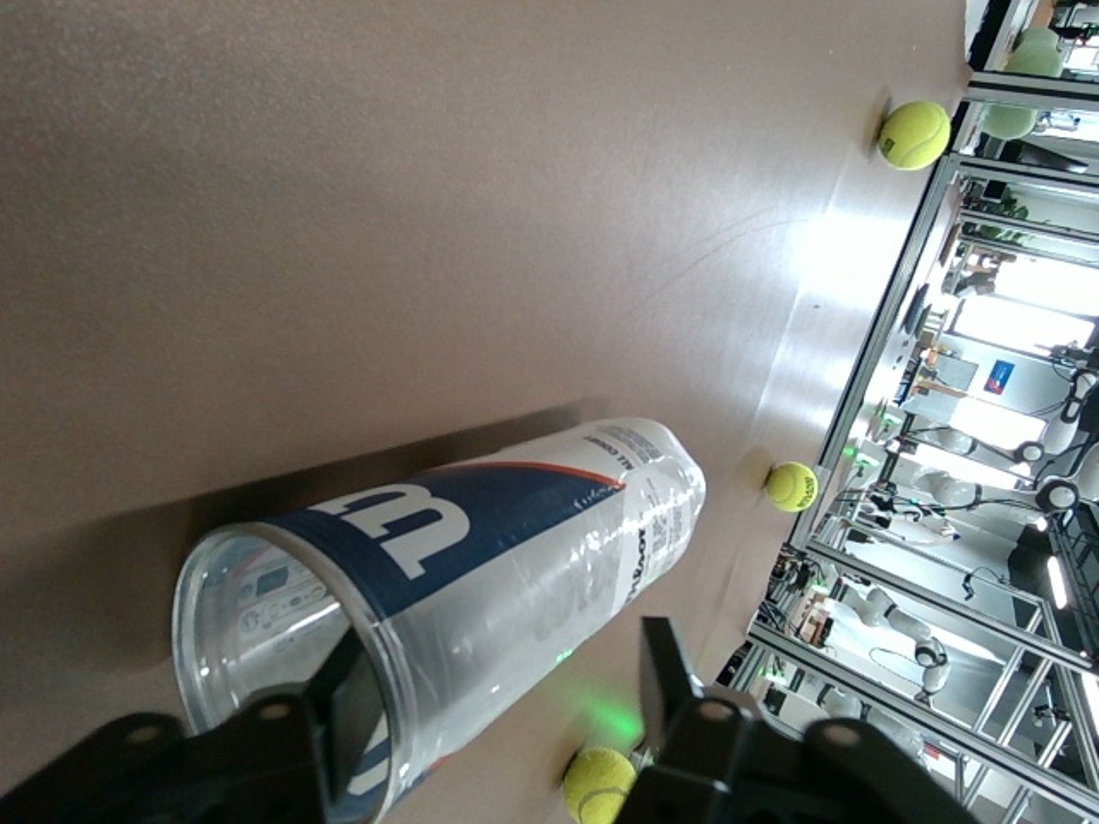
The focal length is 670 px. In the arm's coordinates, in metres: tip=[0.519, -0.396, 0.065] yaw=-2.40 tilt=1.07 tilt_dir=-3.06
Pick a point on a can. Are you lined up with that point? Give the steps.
Can: at (514, 548)
Going straight down, the gripper lands at: (496, 660)
Offset right in the image: about 0.025 m
Offset up in the image: about 0.011 m
Image right, in the arm's axes = (cos(yaw), sin(yaw)) = (cos(-2.40), sin(-2.40)) = (-0.737, -0.675)
Image up, in the arm's axes = (-sin(yaw), cos(yaw)) = (0.675, -0.737)
Move = offset right * image right + offset up * image up = 0.025 * (-0.737, -0.675) + 0.011 * (0.675, -0.737) = (-0.011, -0.025) m
Target = tip + move = (0.519, -0.396) + (-0.011, -0.025) = (0.508, -0.421) m
Distance to move = sqrt((-0.011)^2 + (-0.025)^2) = 0.027 m
Lined up (within 0.02 m)? 0.027 >= 0.02, so no
